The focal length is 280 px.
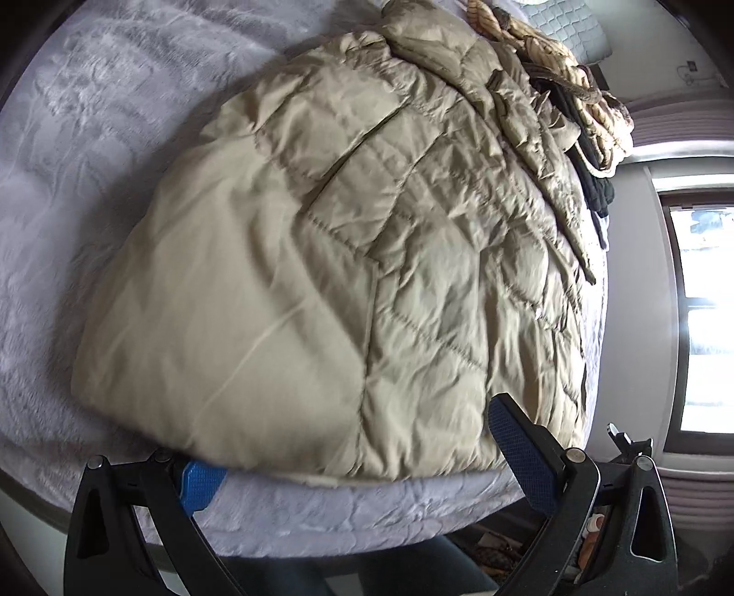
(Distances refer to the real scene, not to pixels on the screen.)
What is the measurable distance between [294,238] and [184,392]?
0.233 feet

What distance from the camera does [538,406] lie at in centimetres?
18.6

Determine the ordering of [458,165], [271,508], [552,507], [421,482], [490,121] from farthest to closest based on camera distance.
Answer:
[490,121]
[458,165]
[421,482]
[271,508]
[552,507]

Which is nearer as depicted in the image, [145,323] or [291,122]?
[145,323]

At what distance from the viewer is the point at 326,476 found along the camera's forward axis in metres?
0.098

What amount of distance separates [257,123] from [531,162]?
0.952 feet

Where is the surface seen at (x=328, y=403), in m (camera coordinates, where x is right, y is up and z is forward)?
(-0.015, -0.033, 0.099)

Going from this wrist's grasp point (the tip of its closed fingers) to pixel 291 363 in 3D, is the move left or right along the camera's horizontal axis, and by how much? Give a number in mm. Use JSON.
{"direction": "left", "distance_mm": 26}

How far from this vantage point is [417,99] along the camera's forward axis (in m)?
0.167

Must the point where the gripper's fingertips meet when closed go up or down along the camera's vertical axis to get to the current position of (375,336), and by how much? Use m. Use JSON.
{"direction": "up", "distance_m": 0.025}

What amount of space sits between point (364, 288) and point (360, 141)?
8.9 cm

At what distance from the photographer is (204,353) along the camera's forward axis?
0.242 feet

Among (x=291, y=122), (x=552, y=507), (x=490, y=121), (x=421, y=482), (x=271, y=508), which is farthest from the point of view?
(x=490, y=121)

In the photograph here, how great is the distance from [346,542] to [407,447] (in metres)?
0.094

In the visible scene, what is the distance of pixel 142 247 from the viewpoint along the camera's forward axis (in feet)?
0.209

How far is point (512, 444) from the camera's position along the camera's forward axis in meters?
0.082

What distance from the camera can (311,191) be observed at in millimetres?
122

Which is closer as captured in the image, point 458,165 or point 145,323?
point 145,323

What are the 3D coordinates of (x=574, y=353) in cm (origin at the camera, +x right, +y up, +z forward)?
(23.7, -4.8, 26.2)

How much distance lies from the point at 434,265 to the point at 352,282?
2.09 inches

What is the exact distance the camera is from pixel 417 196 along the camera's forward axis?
0.153m

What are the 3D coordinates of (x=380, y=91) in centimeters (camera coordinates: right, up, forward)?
(0.7, 14.7, 14.6)

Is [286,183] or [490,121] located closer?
[286,183]

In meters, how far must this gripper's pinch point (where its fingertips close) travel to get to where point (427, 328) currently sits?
0.040

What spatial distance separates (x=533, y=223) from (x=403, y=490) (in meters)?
0.243

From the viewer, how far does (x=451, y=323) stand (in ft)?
0.486

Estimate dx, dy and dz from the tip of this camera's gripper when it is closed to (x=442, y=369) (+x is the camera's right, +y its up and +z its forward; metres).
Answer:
(0.037, 0.005, 0.008)
